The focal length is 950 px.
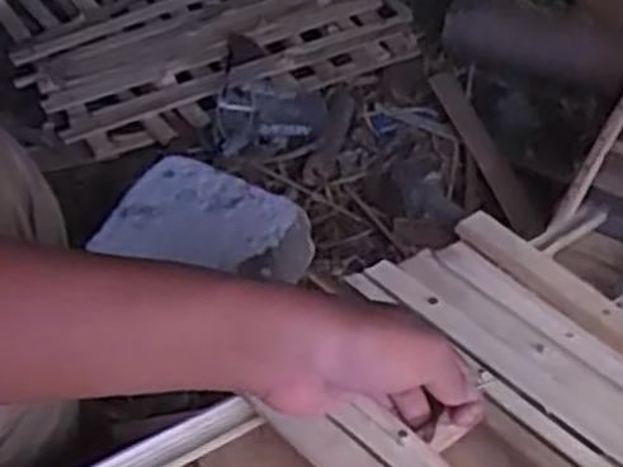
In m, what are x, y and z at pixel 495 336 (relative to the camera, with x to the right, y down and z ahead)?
(0.118, 0.066, 0.601)

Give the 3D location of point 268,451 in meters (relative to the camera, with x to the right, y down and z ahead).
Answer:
(-0.025, 0.129, 0.559)

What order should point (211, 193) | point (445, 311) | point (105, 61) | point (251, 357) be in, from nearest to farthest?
1. point (251, 357)
2. point (445, 311)
3. point (211, 193)
4. point (105, 61)

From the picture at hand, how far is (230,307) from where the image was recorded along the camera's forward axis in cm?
43.5

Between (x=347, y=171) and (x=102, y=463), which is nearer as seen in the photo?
(x=102, y=463)

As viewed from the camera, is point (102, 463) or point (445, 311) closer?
point (102, 463)

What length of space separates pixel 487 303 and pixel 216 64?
748 millimetres

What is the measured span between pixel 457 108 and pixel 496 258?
66.5cm

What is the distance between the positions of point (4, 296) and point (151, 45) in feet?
2.975

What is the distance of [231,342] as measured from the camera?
1.450 ft

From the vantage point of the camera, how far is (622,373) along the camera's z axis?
57.7cm

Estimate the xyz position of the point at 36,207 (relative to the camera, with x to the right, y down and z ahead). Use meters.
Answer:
(-0.154, -0.014, 0.540)

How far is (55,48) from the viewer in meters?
1.276

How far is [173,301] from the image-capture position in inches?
17.02

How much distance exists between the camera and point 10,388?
1.450 feet

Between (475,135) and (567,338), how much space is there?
26.97 inches

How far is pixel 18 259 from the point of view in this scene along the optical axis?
422mm

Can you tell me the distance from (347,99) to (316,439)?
31.77 inches

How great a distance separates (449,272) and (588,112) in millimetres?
688

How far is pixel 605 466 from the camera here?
517 mm

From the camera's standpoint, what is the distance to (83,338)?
16.98 inches

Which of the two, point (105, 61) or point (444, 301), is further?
point (105, 61)

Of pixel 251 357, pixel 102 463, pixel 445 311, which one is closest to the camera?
pixel 251 357
